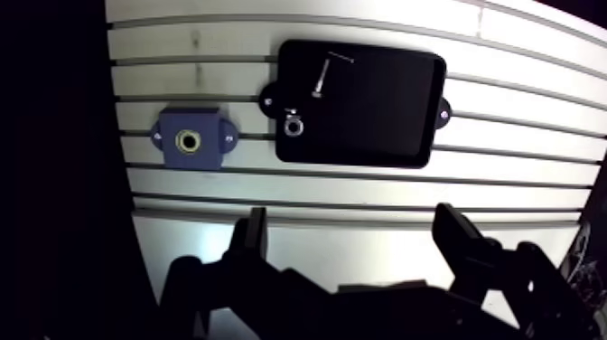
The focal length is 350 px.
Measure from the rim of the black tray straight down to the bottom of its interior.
Approximately 1.1 cm
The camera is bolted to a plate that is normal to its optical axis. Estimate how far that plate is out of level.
Approximately 28 deg
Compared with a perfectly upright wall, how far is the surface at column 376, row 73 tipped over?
Approximately 89 deg
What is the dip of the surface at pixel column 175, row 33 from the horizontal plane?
Approximately 0 deg
